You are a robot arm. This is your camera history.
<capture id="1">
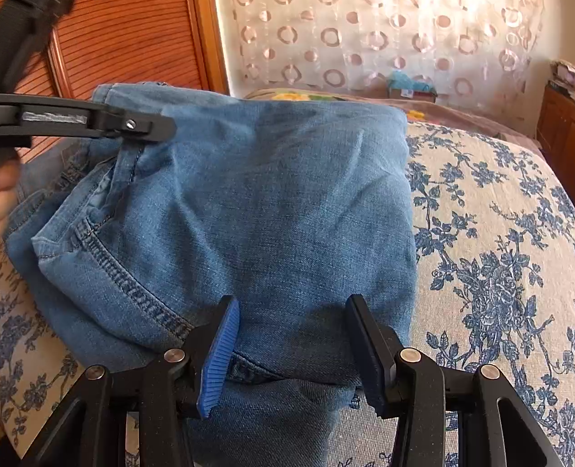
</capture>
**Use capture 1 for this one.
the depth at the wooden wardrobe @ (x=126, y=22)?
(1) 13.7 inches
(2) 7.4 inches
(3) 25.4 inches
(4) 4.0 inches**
(3) 25.4 inches

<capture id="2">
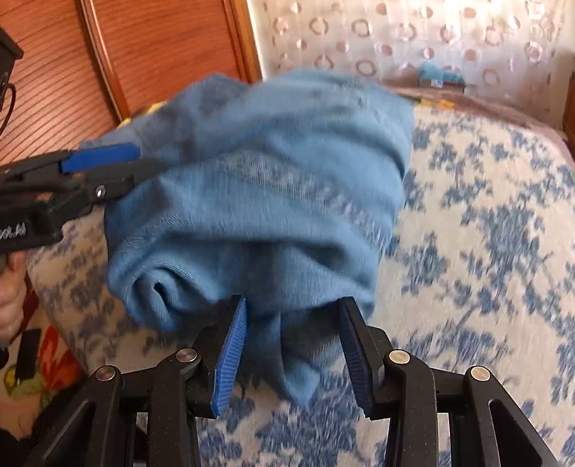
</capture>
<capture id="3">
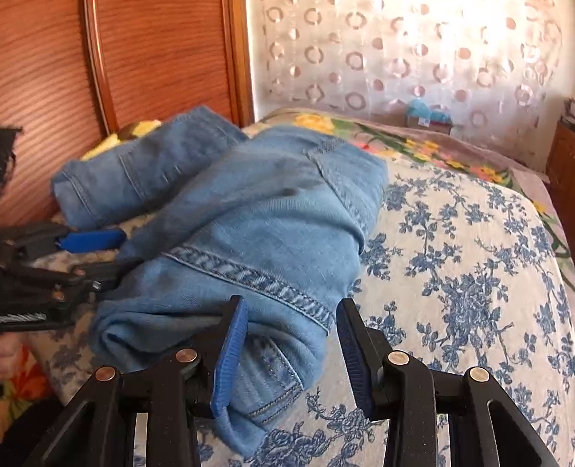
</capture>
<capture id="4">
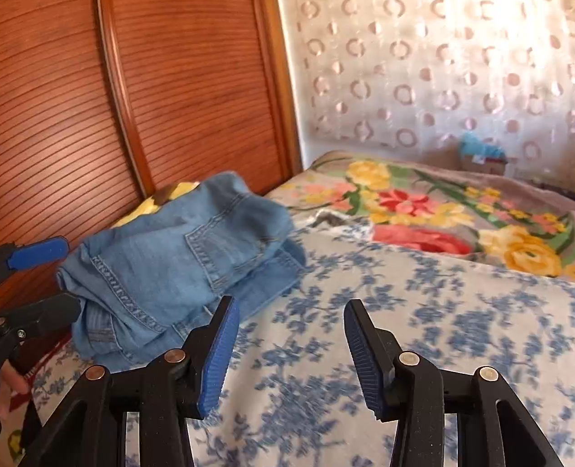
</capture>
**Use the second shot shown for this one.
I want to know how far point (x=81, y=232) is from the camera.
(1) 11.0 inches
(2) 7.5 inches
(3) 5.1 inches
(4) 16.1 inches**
(1) 11.0 inches

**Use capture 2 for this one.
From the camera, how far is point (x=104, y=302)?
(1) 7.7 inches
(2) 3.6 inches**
(1) 7.7 inches

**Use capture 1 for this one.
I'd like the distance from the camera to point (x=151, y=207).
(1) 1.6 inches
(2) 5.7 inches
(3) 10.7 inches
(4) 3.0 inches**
(2) 5.7 inches

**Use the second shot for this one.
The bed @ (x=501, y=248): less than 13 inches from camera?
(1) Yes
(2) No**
(1) Yes

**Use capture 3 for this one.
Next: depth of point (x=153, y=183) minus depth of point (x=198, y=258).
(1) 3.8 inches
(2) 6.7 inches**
(2) 6.7 inches

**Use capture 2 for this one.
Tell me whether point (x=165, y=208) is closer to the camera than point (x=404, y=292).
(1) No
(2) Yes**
(2) Yes

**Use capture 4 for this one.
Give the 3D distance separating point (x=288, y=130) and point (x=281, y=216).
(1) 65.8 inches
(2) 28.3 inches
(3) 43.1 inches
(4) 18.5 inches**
(3) 43.1 inches

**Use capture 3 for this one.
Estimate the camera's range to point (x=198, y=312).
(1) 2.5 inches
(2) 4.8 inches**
(2) 4.8 inches

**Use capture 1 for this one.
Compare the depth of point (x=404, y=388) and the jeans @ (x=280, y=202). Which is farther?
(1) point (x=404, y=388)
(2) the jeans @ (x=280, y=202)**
(2) the jeans @ (x=280, y=202)

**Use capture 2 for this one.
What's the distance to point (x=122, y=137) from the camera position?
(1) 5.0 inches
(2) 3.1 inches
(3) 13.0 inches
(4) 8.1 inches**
(3) 13.0 inches

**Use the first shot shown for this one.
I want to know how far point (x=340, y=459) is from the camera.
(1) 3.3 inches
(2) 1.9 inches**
(1) 3.3 inches

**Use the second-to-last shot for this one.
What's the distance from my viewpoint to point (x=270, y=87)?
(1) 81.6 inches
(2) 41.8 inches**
(1) 81.6 inches

